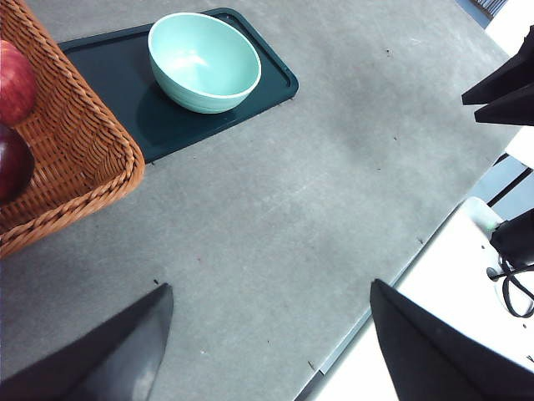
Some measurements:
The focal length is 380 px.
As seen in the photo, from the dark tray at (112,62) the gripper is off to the right.
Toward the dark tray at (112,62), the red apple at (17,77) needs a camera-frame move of 20 millimeters to the right, 58 millimeters up and 128 millimeters forward.
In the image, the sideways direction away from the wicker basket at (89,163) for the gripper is right.
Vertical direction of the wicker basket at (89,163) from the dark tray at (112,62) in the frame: down
